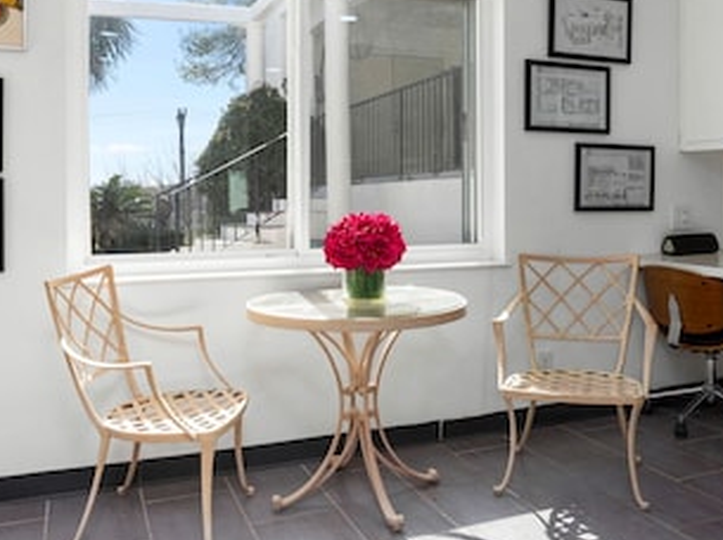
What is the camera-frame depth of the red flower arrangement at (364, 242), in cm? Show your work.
Edges: (322, 243), (406, 242)
True size across the line of sight ≈ 30.0 cm
Apparent size = √((406 - 322)² + (243 - 242)²) = 84 px
Focal length ≈ 780 px
Depth = focal length · true size / apparent size = 780 · 30.0 / 84 = 278.6 cm
